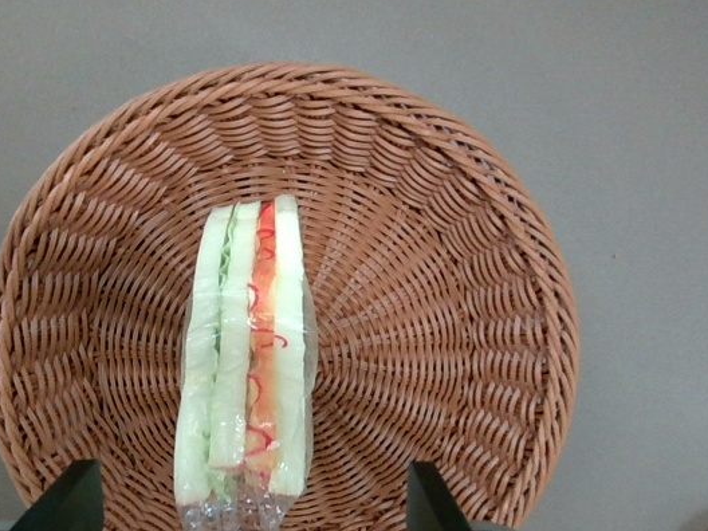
hand lateral shift for the basket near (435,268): right 4 in
TCP to the basket along tool axis: 5 in
gripper-frame vertical shift to the basket: up 2 in
